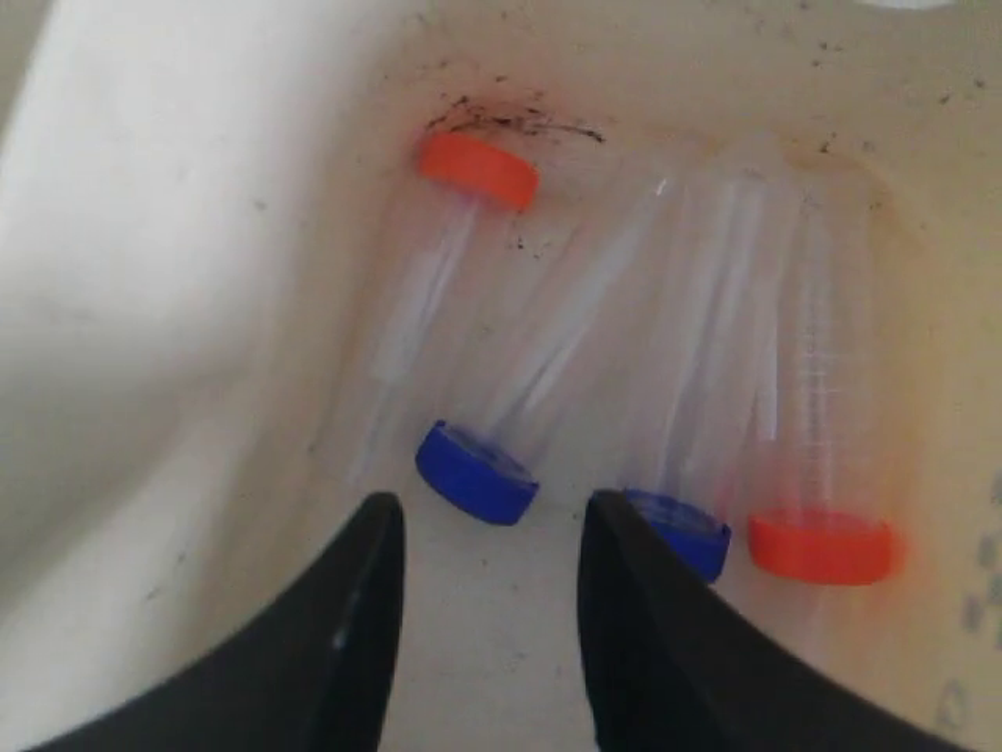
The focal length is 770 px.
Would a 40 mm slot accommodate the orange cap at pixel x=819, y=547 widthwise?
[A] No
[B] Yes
B
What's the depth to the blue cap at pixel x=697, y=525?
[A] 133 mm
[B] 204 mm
B
